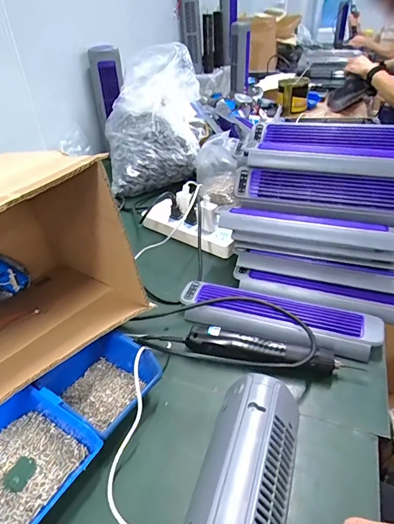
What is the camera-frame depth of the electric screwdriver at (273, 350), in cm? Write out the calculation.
Edge pixels: (186, 338), (342, 365)
Physical size across the line of sight ~ 21.7 cm
Size in pixels = sqrt((342 - 186)**2 + (365 - 338)**2) = 158 px
Focal length ~ 370 px
Distance from the camera = focal length * physical size / size in pixels = 370 * 21.7 / 158 = 50.8 cm
